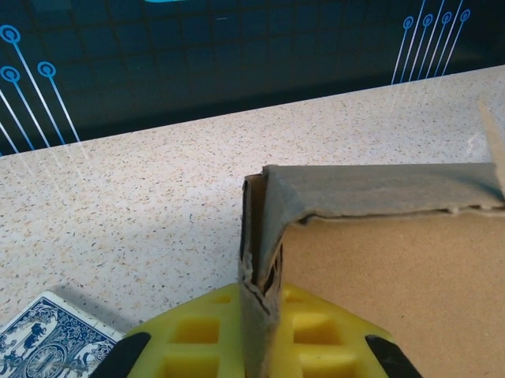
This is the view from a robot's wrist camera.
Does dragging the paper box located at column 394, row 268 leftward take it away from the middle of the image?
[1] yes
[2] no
2
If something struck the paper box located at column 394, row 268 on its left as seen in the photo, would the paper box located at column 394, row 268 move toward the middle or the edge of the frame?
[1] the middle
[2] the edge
2
